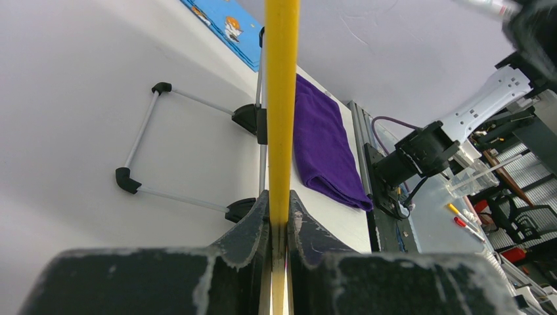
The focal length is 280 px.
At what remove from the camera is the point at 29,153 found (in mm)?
204

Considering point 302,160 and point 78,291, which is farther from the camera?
point 302,160

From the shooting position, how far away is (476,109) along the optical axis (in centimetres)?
50.8

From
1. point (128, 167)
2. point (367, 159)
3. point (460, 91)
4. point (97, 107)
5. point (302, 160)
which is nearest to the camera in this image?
point (128, 167)

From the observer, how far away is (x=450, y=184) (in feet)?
3.02

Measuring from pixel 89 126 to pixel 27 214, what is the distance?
91mm

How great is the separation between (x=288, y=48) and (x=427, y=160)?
0.52m

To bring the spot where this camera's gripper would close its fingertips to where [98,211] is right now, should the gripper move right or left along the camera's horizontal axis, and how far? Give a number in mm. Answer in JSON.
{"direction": "left", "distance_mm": 137}

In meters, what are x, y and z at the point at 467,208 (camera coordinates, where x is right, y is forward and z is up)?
(0.597, 0.911, -0.162)

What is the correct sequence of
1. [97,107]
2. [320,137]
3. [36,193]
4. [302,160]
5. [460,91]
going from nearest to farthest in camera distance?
[36,193], [97,107], [302,160], [320,137], [460,91]

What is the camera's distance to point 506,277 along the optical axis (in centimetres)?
74.5

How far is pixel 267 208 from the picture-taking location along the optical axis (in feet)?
0.36

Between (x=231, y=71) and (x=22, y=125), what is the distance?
0.995 feet

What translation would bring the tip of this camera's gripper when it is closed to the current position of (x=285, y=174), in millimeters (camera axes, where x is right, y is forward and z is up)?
(3, -62, 14)

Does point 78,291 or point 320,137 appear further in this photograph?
point 320,137

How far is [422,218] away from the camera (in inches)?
24.61

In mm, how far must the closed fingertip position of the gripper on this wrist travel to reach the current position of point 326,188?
287

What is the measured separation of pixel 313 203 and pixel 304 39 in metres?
0.50

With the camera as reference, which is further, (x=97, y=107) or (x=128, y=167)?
(x=97, y=107)

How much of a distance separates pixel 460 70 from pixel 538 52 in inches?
24.65

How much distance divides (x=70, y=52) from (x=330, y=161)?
1.185 feet

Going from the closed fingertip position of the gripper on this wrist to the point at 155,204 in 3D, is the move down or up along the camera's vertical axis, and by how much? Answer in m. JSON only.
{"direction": "down", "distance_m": 0.021}

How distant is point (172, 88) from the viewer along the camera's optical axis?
1.125 ft

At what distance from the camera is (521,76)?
49.9 cm

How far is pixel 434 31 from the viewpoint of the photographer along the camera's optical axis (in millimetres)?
688

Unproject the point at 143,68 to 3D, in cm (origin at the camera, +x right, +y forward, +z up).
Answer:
(-16.6, 33.4, 10.7)

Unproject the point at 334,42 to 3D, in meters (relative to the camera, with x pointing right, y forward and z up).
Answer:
(0.133, 0.727, 0.299)
